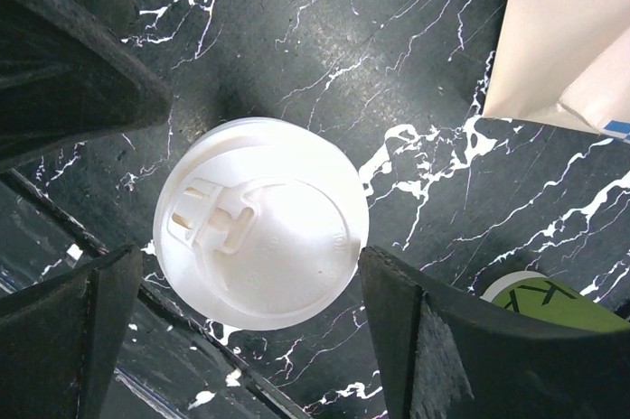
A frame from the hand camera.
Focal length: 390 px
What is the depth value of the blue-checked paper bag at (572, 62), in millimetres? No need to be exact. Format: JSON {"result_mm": 191}
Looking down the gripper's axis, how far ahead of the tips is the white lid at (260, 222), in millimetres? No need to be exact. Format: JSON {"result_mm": 9}
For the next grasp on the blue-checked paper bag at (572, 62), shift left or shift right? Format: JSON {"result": "right"}
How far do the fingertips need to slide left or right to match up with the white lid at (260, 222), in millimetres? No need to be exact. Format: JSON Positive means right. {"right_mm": 5}
